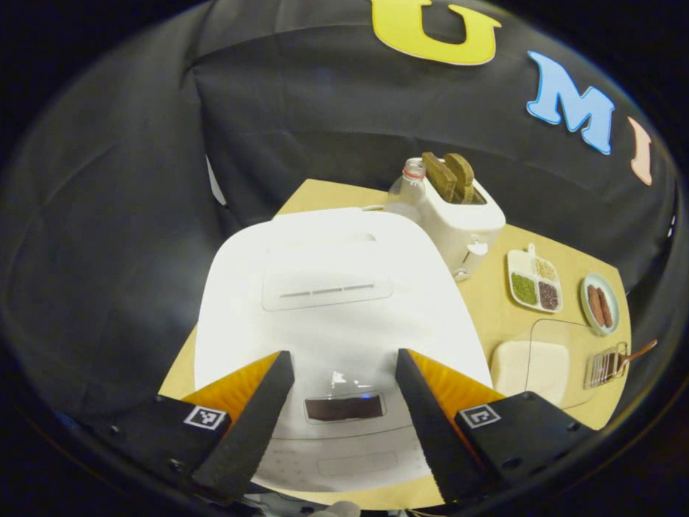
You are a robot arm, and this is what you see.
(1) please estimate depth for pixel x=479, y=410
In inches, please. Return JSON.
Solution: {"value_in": 2.6}
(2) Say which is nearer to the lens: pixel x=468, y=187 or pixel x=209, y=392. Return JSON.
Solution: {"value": "pixel x=209, y=392"}
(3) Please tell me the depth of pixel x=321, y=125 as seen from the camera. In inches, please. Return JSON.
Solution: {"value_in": 20.2}
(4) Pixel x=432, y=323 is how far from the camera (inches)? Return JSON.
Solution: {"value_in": 6.9}
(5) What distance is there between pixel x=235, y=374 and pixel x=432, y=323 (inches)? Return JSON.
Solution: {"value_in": 5.9}
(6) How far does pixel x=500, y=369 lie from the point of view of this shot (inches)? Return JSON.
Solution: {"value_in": 11.2}
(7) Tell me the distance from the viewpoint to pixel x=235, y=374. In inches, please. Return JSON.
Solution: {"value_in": 4.4}
